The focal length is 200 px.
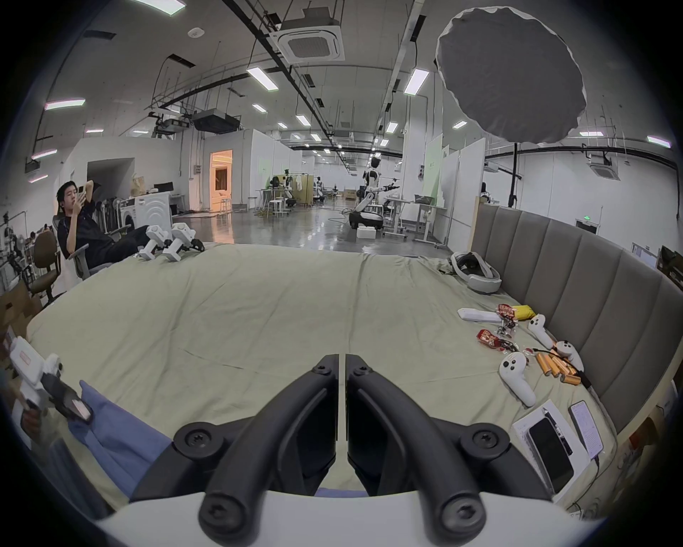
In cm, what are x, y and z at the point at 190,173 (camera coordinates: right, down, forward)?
(-518.9, -346.9, 513.9)

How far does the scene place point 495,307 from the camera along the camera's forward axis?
569 millimetres

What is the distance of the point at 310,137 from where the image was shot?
6358 mm

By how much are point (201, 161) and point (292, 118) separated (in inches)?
145.82

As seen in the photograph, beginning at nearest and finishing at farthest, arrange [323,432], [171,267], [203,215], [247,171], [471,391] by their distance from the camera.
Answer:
[323,432]
[471,391]
[171,267]
[203,215]
[247,171]

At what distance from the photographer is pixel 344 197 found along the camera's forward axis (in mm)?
6518

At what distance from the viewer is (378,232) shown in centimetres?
402.1

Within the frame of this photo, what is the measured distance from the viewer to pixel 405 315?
0.527 metres

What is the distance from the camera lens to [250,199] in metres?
6.100

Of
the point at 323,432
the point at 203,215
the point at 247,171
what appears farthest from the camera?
the point at 247,171

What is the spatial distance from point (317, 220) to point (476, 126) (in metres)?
6.217

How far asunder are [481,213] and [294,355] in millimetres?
1065

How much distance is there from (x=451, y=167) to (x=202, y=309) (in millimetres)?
4038

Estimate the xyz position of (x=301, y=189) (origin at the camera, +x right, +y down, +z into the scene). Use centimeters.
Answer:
(-136.1, -290.6, 648.5)

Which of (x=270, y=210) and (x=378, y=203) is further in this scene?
(x=270, y=210)

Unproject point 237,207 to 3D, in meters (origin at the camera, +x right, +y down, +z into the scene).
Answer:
(-3.596, -2.320, 6.198)

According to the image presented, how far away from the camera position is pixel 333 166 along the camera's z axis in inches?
252.28

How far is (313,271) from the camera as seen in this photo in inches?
29.79

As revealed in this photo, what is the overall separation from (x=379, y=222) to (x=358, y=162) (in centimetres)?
373.0

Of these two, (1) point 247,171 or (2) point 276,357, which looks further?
(1) point 247,171

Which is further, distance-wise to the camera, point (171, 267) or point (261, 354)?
point (171, 267)

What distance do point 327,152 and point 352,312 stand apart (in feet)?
24.028

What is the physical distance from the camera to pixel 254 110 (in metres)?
5.103
